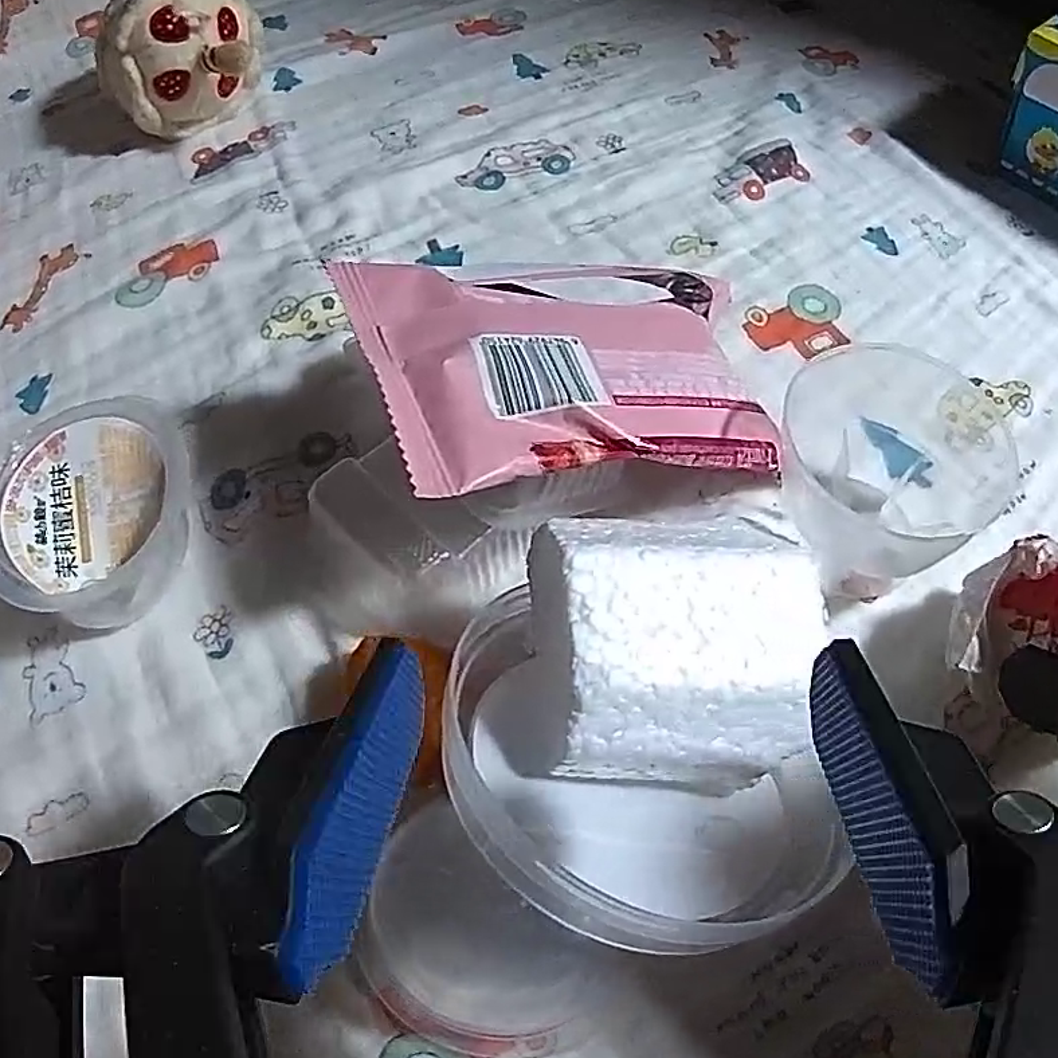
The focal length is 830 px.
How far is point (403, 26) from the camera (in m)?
0.43
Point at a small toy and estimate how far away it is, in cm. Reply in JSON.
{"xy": [183, 34], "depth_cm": 30.4}
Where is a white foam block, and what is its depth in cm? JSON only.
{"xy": [682, 634], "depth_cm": 16.4}
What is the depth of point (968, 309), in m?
0.31
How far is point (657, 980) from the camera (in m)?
0.16
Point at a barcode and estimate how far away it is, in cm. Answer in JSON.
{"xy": [533, 373], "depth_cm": 19.6}
